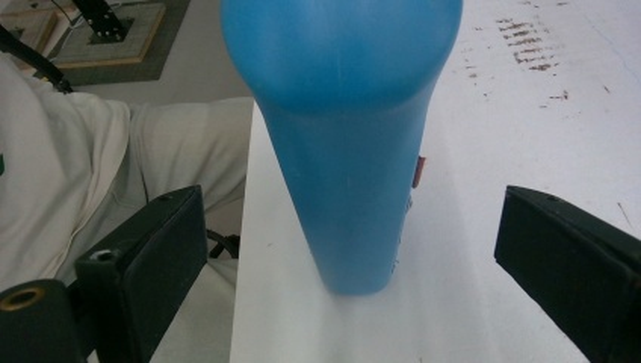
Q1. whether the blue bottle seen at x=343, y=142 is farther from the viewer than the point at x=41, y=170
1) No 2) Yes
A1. 1)

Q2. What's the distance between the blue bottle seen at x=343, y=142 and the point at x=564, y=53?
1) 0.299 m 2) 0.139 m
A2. 1)

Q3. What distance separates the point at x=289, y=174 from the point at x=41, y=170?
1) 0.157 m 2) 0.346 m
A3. 2)

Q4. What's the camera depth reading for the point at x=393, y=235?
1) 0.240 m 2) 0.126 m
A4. 2)

